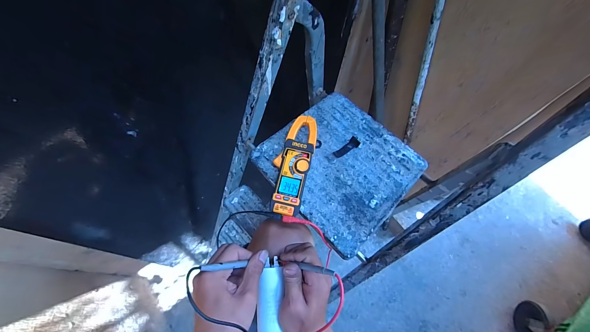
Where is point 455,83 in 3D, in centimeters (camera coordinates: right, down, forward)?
(45.6, -23.5, 70.8)

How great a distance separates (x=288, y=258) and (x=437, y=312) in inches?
54.18

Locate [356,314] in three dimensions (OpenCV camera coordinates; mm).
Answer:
(321, 772, 1290)

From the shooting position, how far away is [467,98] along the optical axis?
0.704m

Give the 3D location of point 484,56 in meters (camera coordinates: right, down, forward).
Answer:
(0.469, -0.269, 0.614)

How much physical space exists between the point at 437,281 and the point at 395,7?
1.384 metres

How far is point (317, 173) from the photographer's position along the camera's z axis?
1.535 feet

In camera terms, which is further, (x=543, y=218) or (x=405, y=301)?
(x=543, y=218)

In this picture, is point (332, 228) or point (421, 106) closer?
point (332, 228)

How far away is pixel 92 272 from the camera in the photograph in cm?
91.4

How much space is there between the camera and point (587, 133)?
17.4 centimetres

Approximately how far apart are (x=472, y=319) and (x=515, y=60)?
1336mm

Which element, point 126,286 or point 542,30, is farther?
point 126,286

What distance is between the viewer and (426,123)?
85.2cm

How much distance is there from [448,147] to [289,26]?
0.736m

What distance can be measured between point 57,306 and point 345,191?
870 mm

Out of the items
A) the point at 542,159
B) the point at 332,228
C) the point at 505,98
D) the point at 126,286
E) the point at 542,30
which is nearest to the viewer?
the point at 542,159

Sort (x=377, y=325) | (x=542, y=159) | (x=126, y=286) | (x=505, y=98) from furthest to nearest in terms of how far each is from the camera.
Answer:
1. (x=377, y=325)
2. (x=126, y=286)
3. (x=505, y=98)
4. (x=542, y=159)

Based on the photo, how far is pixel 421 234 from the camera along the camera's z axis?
12.01 inches

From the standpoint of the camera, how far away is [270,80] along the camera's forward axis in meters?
0.387

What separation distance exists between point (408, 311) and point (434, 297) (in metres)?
0.170

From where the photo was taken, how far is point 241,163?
55.2 cm

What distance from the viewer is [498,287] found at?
1369 mm
